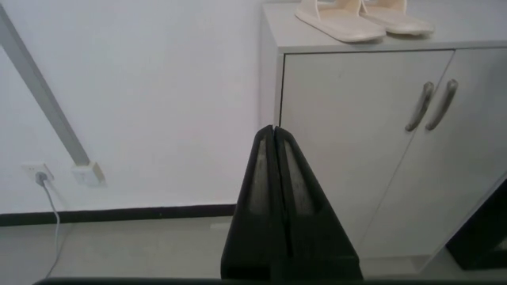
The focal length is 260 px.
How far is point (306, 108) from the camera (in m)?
0.36
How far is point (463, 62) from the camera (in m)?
0.34
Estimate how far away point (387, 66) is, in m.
0.33
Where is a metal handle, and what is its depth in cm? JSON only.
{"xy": [433, 123], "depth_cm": 38.9}
